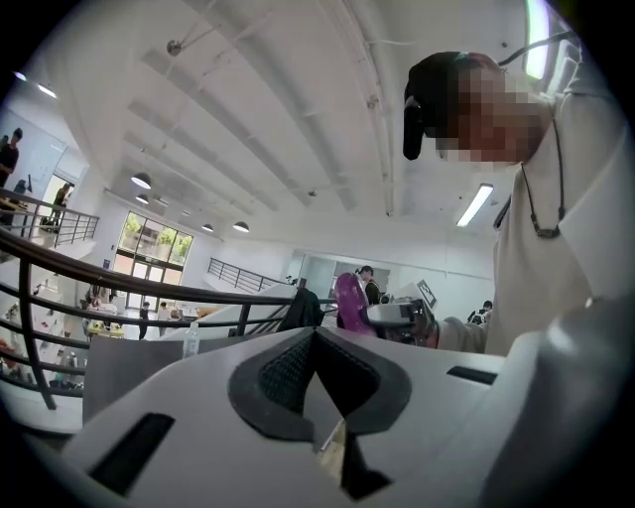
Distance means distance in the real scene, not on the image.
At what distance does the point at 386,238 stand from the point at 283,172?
335.4cm

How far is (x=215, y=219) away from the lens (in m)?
6.65

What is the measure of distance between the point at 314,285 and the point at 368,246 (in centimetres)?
300.5

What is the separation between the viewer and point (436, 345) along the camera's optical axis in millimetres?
194

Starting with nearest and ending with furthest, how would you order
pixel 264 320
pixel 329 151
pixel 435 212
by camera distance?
pixel 264 320
pixel 329 151
pixel 435 212

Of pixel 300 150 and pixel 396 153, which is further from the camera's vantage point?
pixel 300 150

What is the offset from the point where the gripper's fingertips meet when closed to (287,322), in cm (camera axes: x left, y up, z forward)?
(26.3, -56.6, 113.2)

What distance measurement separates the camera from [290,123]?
2.20 metres

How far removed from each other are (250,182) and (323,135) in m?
3.11

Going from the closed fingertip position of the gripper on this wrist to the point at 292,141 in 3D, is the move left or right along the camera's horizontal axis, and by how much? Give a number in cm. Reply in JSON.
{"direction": "left", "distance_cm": 49.3}

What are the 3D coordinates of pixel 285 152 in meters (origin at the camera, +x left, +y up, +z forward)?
(0.695, 2.287, 2.977)

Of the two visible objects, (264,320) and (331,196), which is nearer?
(264,320)

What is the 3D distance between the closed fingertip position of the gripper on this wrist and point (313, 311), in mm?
1495

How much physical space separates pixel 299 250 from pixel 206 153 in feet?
14.03

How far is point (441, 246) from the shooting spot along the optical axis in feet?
10.38

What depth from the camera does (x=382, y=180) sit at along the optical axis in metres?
2.65

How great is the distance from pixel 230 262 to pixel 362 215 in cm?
620.8

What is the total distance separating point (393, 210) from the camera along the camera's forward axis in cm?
346.8

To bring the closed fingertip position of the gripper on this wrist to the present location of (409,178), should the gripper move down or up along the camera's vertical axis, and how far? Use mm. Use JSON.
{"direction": "up", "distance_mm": 1554}

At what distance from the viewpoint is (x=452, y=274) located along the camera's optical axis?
289.4 centimetres

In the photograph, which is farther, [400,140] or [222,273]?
[222,273]

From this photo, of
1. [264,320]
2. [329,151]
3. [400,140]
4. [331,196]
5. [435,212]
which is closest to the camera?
[264,320]

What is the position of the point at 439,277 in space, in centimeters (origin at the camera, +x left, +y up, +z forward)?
(-304.1, -59.8, 307.1)

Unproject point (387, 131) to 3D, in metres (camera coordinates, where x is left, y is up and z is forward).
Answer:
(-0.978, 1.672, 1.600)

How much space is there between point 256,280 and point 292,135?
4994mm

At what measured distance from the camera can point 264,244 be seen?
233.33 inches

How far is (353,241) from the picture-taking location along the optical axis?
4.36 meters
